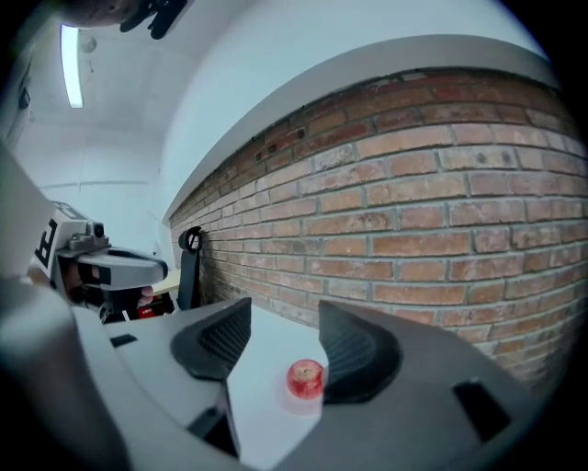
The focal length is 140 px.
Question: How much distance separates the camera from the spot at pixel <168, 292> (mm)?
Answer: I'd estimate 1011 mm.

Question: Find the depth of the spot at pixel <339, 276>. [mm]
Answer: 357 mm from the camera.

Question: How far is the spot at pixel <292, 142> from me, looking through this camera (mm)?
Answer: Maybe 398 mm.

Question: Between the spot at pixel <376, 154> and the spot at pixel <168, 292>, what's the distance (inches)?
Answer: Straight line: 66.6 in.

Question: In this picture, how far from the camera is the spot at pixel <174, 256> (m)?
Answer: Estimated at 1.908 m.

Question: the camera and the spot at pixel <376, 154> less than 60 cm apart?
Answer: yes

